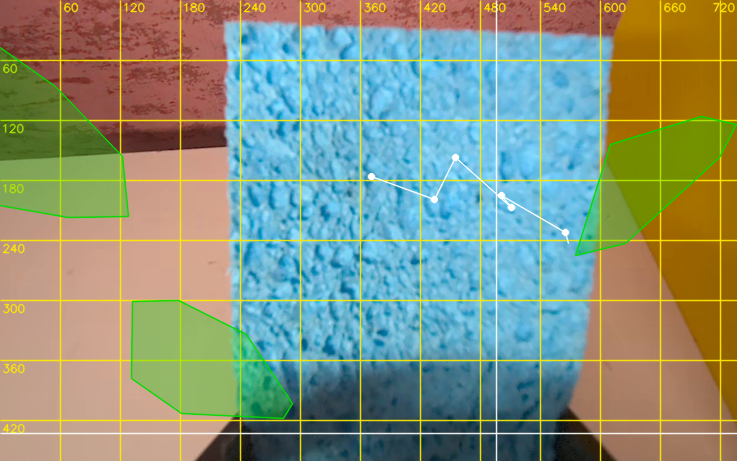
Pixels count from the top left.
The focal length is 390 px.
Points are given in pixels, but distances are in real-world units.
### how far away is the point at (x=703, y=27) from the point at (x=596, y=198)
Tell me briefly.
It's about 11.6cm.

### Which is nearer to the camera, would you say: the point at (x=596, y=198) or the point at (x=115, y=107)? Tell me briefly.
The point at (x=596, y=198) is closest.

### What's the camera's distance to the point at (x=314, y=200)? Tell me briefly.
About 7.2cm from the camera.

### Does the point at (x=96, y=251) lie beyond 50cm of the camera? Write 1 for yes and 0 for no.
0

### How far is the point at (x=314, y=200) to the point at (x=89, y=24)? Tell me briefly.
Roughly 44.8cm in a straight line.

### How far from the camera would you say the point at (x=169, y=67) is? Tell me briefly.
Close to 41.2cm.

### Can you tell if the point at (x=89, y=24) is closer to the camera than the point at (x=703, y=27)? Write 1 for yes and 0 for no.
0

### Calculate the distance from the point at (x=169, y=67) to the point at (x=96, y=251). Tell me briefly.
I get 26.1cm.

